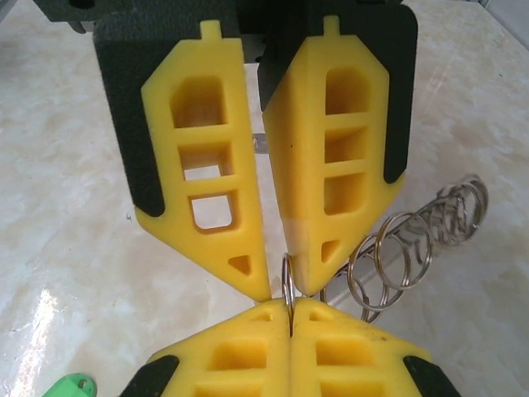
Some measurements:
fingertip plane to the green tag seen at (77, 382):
57 mm.
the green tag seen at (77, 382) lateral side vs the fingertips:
Left.
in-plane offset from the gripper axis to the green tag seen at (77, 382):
116 mm left; 109 mm down.
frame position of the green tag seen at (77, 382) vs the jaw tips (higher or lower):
Lower.
